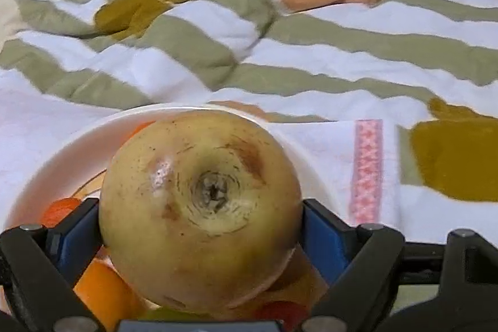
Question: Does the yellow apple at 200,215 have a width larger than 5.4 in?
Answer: no

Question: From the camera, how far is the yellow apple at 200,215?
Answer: 4.2 in

